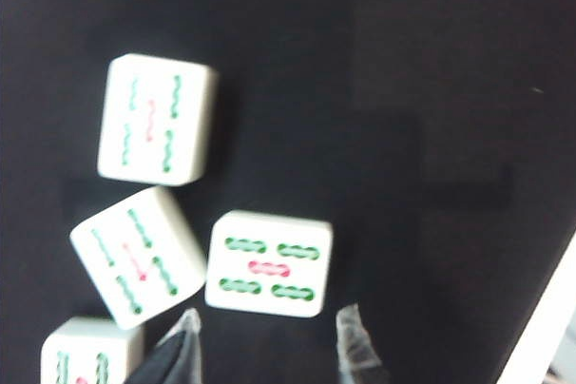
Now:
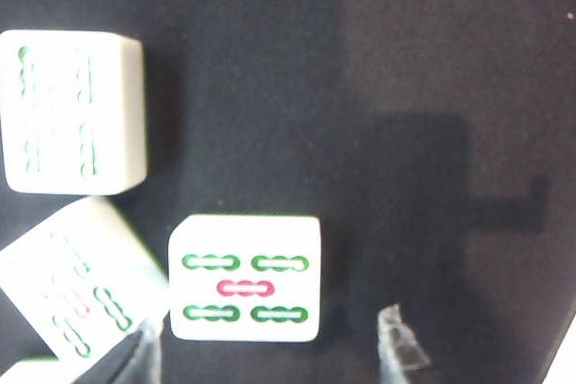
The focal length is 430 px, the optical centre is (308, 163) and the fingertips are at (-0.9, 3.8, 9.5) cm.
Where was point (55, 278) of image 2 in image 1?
[122, 247]
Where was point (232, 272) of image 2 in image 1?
[259, 255]
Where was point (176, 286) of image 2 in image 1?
[215, 262]
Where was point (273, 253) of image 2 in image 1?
[292, 243]
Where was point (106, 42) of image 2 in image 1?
[195, 71]
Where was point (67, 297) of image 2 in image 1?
[129, 264]
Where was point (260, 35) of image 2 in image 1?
[297, 65]
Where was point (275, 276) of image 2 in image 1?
[292, 261]
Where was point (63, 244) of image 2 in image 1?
[132, 221]
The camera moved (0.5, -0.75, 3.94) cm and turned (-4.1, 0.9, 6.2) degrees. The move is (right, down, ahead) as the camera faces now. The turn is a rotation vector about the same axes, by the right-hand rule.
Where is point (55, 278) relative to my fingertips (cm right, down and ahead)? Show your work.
In image 1: (122, 247)
Lens distortion: small
Without the rotation = (122, 247) rotated by (4.1, -0.9, -6.2) degrees = (125, 236)
Disparity in x = 125 − 55 = 70 px
Pixels from centre = 125 − 308 = -183 px
Depth = (focal length × move right − pixels from centre × move ahead) ÷ disparity = (430 × 0.5 − (-183) × 3.94) ÷ 70 = (215 − (-721.02)) ÷ 70 = 936.02 ÷ 70 = 13.4 cm
Right of the camera = (x − centre x) × depth ÷ focal length = (55 − 308) × 13.4 ÷ 430 = -7.9 cm
Down from the camera = (y − centre y) × depth ÷ focal length = (278 − 163) × 13.4 ÷ 430 = 3.6 cm
Offset = (right, down, depth) − fingertips = (-7.9, 3.6, 13.4) − (-0.9, 3.8, 9.5) = (-7.0, -0.2, 3.9) cm
If I closed now, would that point be between the fingertips? no
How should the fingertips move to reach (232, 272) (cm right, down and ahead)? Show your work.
In image 1: (259, 255)
Lens distortion: small
Without the rotation = (259, 255) rotated by (4.1, -0.9, -6.2) degrees = (261, 228)
Disparity in y = 228 − 272 = -44 px
Pixels from centre = 228 − 163 = 65 px
Depth = (focal length × move down − pixels from centre × move ahead) ÷ disparity = (430 × (-0.75) − 65 × 3.94) ÷ (-44) = (-322.5 − 256.1) ÷ (-44) = -578.6 ÷ (-44) = 13.2 cm
Right of the camera = (x − centre x) × depth ÷ focal length = (232 − 308) × 13.2 ÷ 430 = -2.3 cm
Down from the camera = (y − centre y) × depth ÷ focal length = (272 − 163) × 13.2 ÷ 430 = 3.3 cm
Offset = (right, down, depth) − fingertips = (-2.3, 3.3, 13.2) − (-0.9, 3.8, 9.5) = (-1.4, -0.5, 3.7) cm
If I closed now, would that point be between the fingertips? no
